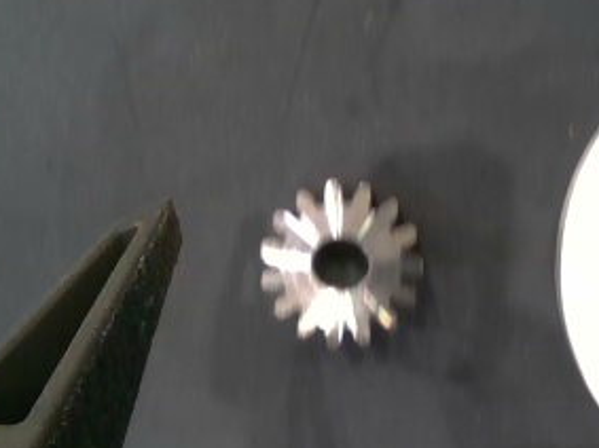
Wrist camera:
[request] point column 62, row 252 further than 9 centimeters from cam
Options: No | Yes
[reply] Yes
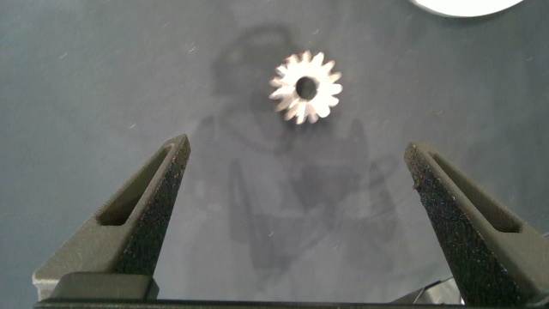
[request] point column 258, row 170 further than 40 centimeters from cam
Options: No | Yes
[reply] No
